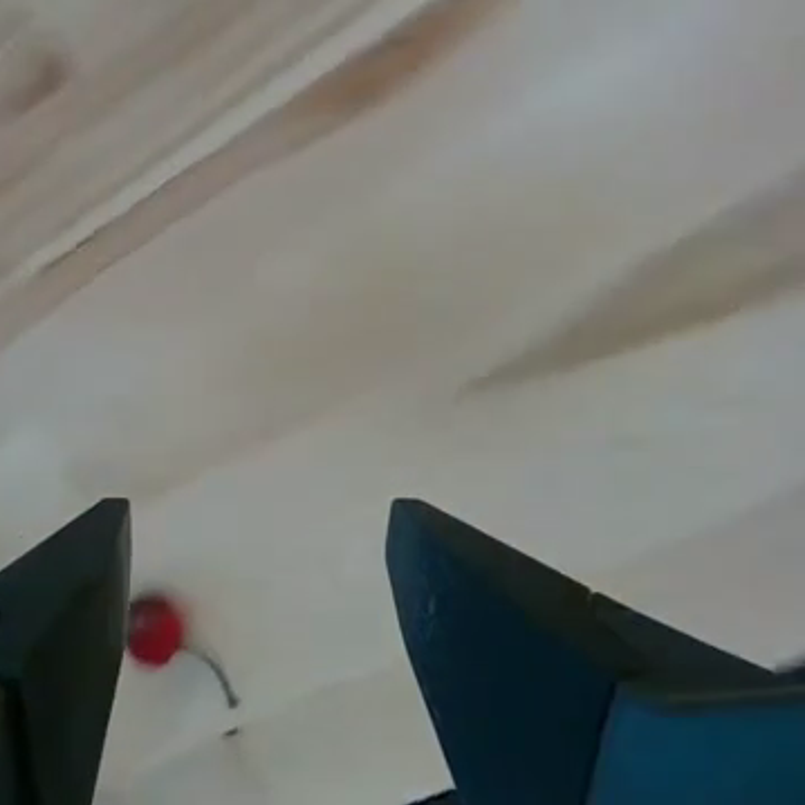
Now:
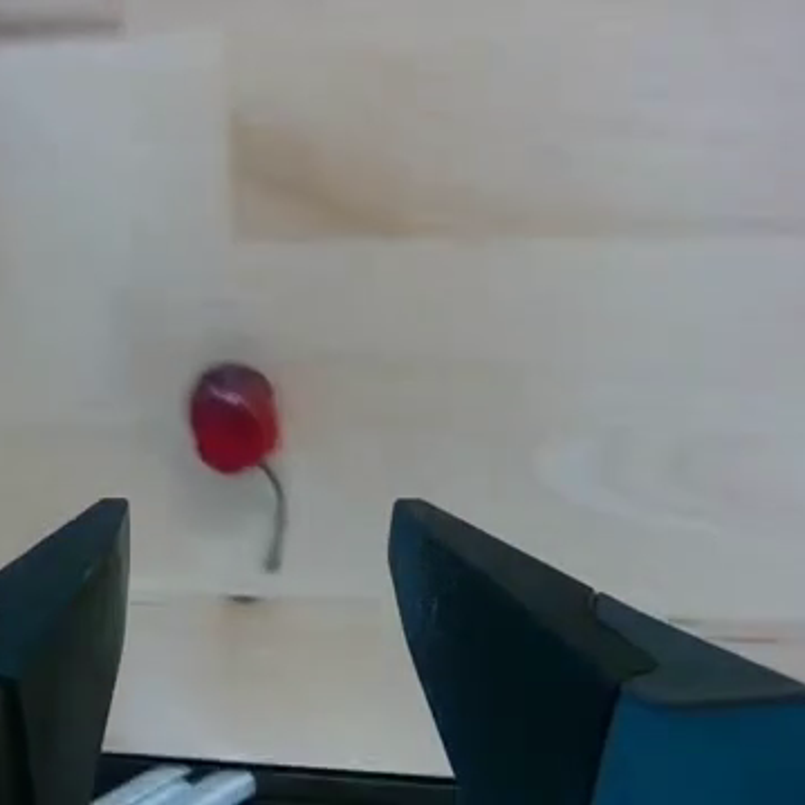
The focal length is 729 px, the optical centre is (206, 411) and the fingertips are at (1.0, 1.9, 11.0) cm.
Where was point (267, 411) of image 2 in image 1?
[168, 622]
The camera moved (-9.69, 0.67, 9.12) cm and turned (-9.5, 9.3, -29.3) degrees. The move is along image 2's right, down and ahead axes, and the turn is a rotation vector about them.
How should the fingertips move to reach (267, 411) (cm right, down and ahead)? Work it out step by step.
Match in image 1: (168, 622)
Lens distortion: small
Without the rotation = (168, 622) rotated by (9.5, -9.3, 29.3) degrees = (-14, 430)
Disparity in x = -14 - 267 = -281 px
Pixels from centre = -14 - 206 = -220 px
Depth = (focal length × move right - pixels from centre × move ahead) / disparity = (729 × (-9.69) - (-220) × 9.12) / (-281) = (-7064.01 - (-2006.4)) / (-281) = -5057.61 / (-281) = 18.0 cm
Right of the camera = (x - centre x) × depth / focal length = (267 - 206) × 18.0 / 729 = 1.5 cm
Down from the camera = (y - centre y) × depth / focal length = (411 - 411) × 18.0 / 729 = 0.0 cm
From the fingertips = (right, down, depth) - fingertips = (1.5, 0.0, 18.0) - (1.0, 1.9, 11.0) = (0.5, -1.9, 7.0) cm
Between the fingers? no
